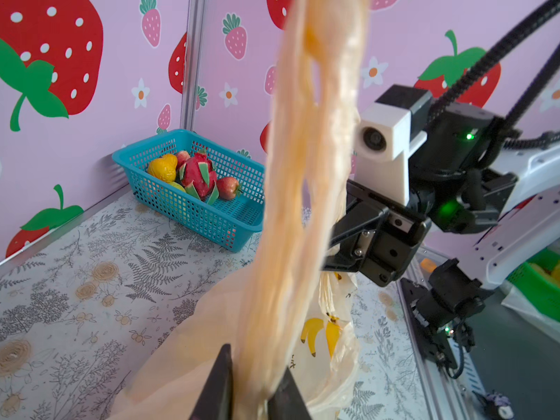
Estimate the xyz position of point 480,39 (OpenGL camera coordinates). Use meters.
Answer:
(0.422, 0.338, -0.576)

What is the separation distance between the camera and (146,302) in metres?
0.363

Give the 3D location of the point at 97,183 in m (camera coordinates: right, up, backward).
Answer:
(-0.414, 0.056, -0.486)

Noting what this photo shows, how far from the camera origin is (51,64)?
331 millimetres

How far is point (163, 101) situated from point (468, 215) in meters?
0.696

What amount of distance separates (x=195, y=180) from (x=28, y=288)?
349 millimetres

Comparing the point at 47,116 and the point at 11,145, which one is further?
the point at 47,116

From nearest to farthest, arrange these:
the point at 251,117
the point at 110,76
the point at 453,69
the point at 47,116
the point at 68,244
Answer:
the point at 47,116 → the point at 68,244 → the point at 110,76 → the point at 453,69 → the point at 251,117

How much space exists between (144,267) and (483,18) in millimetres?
831

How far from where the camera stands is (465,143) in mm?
240

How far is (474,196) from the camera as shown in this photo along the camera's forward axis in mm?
275

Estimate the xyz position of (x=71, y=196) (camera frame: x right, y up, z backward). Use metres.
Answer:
(-0.424, 0.026, -0.430)

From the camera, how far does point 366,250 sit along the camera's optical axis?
22.6cm

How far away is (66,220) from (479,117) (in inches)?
25.84

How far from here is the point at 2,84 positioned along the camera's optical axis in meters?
0.279

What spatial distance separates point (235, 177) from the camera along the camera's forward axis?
66.6 cm

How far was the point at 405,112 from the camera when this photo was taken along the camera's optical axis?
0.569 ft

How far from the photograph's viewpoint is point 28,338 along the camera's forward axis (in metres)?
0.268

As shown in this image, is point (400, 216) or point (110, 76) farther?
point (110, 76)

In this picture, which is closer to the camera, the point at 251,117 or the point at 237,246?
the point at 237,246

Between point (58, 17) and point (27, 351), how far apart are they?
446 mm

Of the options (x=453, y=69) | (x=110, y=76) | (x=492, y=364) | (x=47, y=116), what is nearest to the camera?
(x=47, y=116)

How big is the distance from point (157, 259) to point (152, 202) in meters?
0.141
